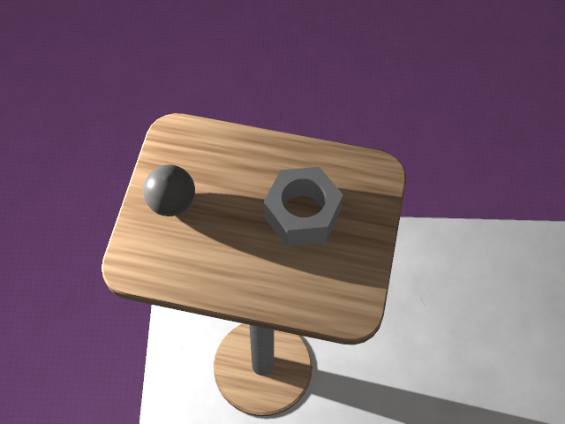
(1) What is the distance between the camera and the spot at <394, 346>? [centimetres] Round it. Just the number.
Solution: 74
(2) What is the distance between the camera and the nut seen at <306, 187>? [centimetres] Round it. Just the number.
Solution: 47
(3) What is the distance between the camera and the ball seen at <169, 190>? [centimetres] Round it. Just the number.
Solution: 45
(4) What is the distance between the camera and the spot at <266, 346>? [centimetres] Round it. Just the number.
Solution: 65
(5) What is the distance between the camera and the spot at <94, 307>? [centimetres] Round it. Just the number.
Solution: 157
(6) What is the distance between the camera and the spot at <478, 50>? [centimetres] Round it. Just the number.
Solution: 188
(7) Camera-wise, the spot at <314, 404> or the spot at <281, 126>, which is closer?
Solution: spot at <314, 404>
